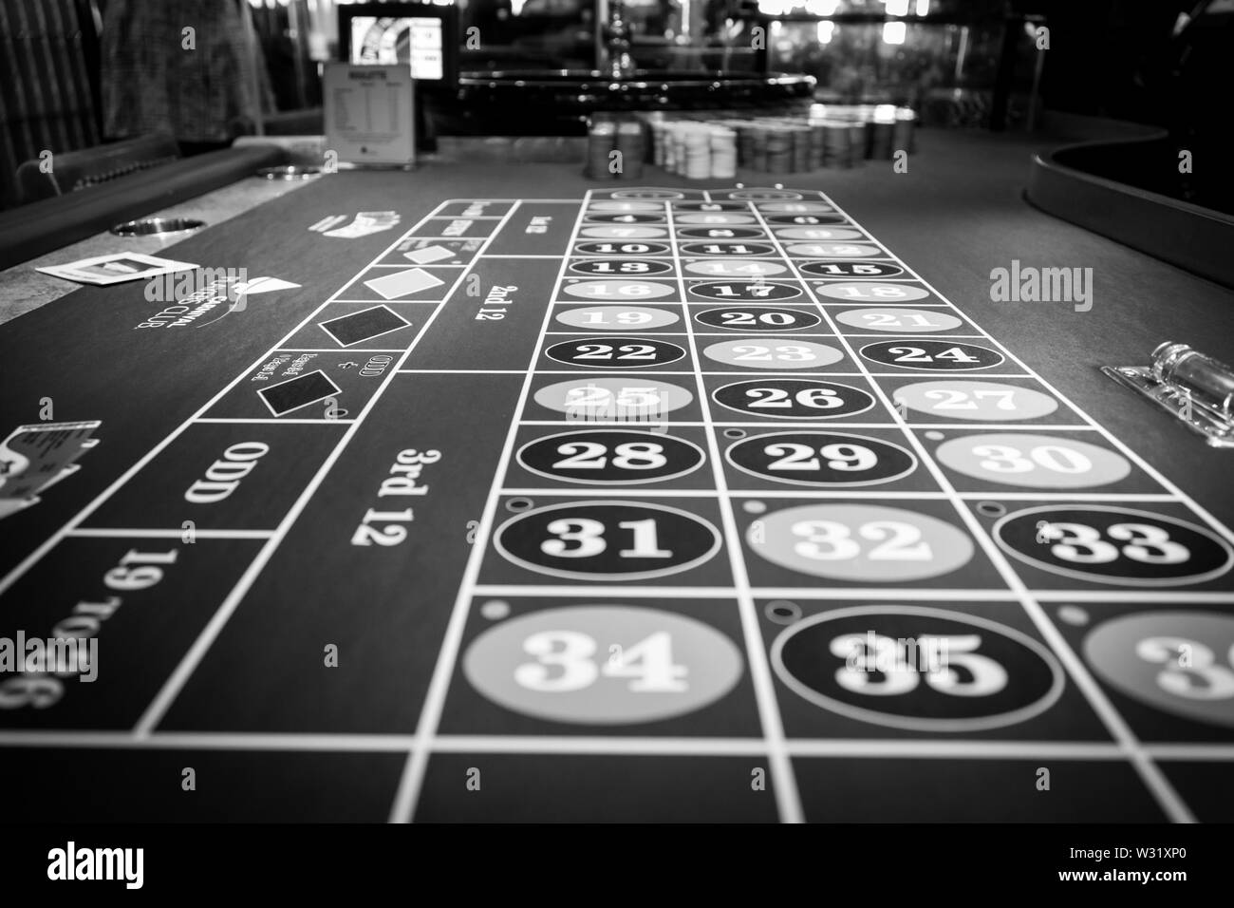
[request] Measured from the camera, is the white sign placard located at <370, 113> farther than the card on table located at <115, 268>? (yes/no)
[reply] Yes
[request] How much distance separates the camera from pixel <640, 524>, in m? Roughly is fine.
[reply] 1.12 m
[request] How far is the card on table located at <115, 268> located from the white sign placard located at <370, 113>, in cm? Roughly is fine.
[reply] 86 cm
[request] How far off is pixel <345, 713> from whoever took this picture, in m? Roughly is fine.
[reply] 0.96 m
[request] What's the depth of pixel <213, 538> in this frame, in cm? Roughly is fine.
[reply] 110 cm
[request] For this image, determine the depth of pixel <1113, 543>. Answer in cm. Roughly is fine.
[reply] 110 cm
